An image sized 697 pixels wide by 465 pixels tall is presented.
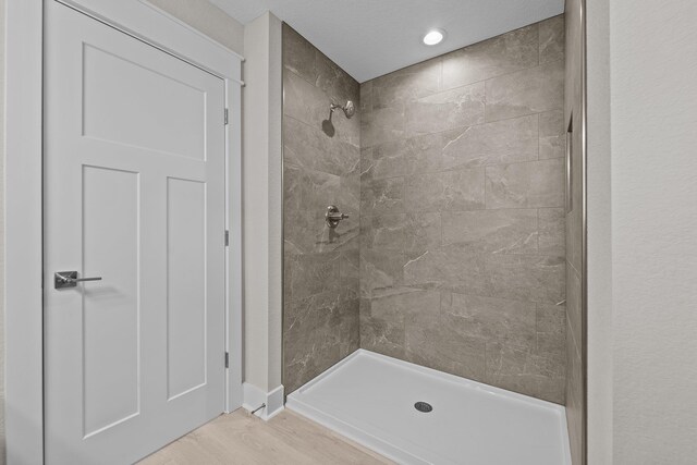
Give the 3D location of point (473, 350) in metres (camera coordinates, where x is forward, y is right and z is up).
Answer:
(2.04, 0.88, -0.83)

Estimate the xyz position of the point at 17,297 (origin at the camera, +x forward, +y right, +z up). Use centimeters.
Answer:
(104, -120, -24)

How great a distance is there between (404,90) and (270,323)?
201cm

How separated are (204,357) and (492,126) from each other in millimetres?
2305

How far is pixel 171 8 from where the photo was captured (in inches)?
57.8

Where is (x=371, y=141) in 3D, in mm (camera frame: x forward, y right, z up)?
(2494, 202, 790)

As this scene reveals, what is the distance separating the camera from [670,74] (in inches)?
23.8

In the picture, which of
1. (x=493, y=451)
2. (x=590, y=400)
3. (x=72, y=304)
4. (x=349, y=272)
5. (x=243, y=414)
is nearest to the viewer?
(x=590, y=400)

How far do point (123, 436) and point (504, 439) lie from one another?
188cm

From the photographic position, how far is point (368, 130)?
2.52m

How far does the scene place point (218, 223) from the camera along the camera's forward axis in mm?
1688

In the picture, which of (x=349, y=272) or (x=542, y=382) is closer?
(x=542, y=382)

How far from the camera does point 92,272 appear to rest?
1.23 m

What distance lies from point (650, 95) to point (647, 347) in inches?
21.4

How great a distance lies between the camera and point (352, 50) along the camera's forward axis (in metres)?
2.10

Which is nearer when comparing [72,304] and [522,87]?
[72,304]

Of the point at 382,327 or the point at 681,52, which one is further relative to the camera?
the point at 382,327

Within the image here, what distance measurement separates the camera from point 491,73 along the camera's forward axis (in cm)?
196

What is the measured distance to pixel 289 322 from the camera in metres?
1.87

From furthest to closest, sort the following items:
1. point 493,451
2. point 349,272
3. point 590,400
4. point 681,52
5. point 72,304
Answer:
point 349,272, point 493,451, point 72,304, point 590,400, point 681,52

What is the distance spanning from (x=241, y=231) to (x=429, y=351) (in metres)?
1.64

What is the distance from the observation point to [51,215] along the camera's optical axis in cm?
113

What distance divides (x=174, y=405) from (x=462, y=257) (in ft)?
6.40
